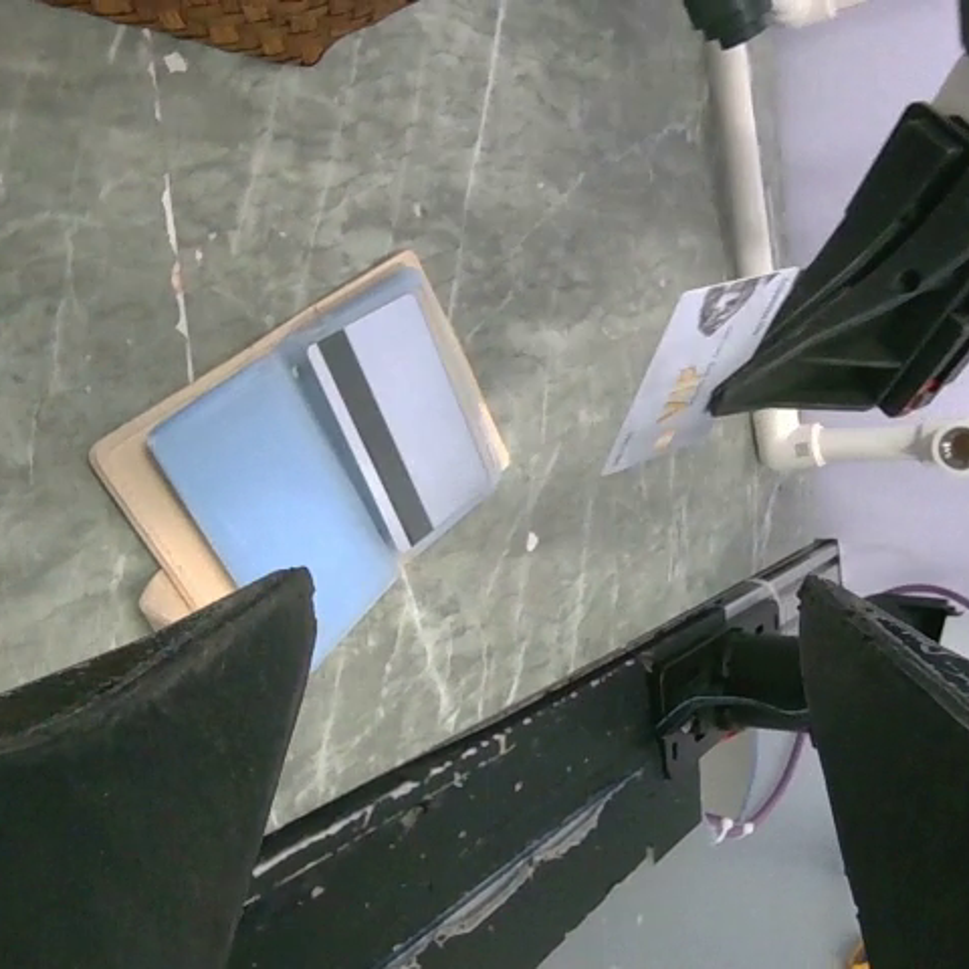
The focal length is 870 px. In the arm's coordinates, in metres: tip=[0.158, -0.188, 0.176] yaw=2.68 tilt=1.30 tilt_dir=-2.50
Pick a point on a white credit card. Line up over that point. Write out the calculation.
White credit card: pixel (725, 313)
Spot straight below the gripper: (41, 595)
Error right in the image ≈ 0.137 m
Error up in the image ≈ 0.098 m
Image right, in the arm's axes = (cos(yaw), sin(yaw)) = (cos(2.68), sin(2.68)) = (-0.895, 0.445)
Image up, in the arm's axes = (-sin(yaw), cos(yaw)) = (-0.445, -0.895)
Move = error right × image right + error up × image up = 0.137 × (-0.895, 0.445) + 0.098 × (-0.445, -0.895) = (-0.166, -0.027) m
Goal = tip + move = (0.158, -0.188) + (-0.166, -0.027) = (-0.008, -0.215) m
Distance to move = √((-0.166)² + (-0.027)²) = 0.168 m
Lined up already (within 0.02 m)? 0.168 ≥ 0.02, so no
